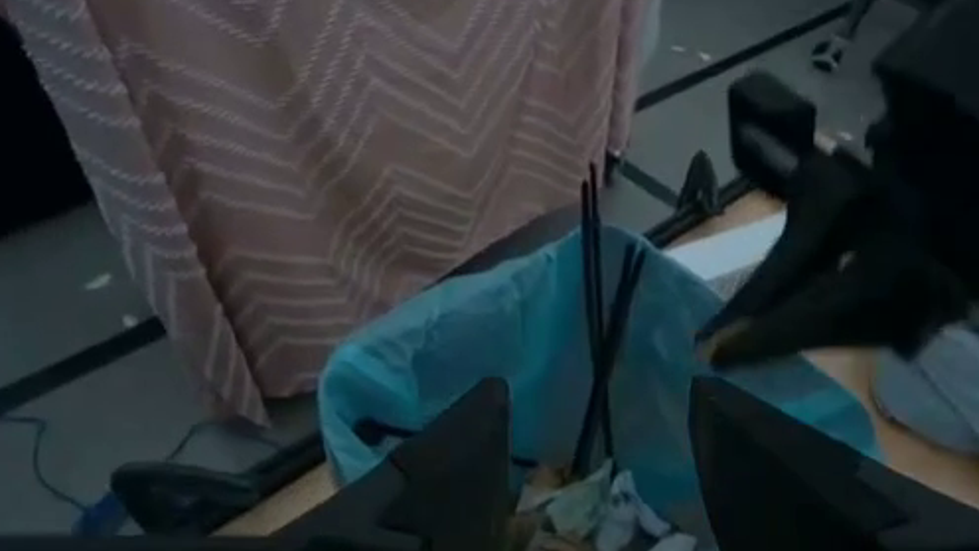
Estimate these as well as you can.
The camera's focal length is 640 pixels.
(1) gripper has to go right for the pale blue bag at pixel (494, 322)?
Solution: no
(2) If the hand keeps moving straight where it points, how far until the fingertips are level with the pale blue bag at pixel (494, 322)?
Solution: Something like 206 mm.
